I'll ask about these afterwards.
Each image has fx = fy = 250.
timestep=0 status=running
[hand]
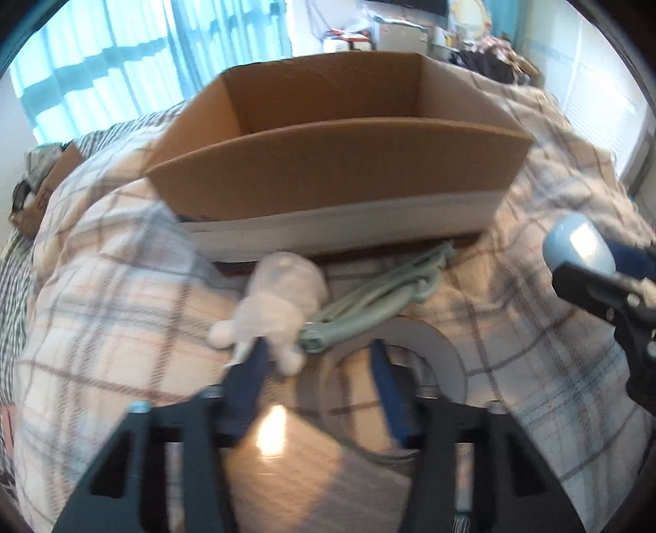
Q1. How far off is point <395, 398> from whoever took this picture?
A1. 7.7 centimeters

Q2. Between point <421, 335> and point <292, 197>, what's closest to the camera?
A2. point <292, 197>

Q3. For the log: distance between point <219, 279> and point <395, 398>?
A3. 14.0 centimeters

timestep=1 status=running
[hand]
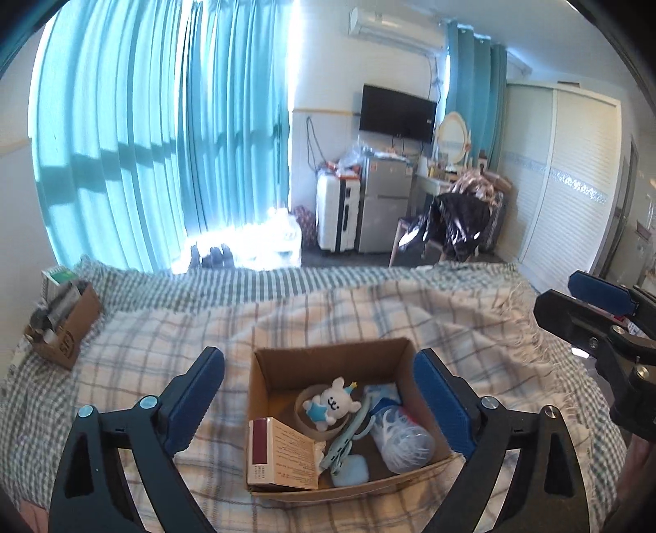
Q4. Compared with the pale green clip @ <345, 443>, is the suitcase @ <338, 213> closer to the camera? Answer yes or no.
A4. no

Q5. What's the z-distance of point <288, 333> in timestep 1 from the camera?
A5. 45.3 centimeters

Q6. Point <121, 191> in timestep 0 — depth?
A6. 18.1 centimeters

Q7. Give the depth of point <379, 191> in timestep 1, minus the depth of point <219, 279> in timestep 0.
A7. 165.6 centimeters

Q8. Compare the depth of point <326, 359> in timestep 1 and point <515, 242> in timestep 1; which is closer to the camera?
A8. point <326, 359> in timestep 1

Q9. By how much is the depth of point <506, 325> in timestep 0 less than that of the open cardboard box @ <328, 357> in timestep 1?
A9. 20.0 centimeters

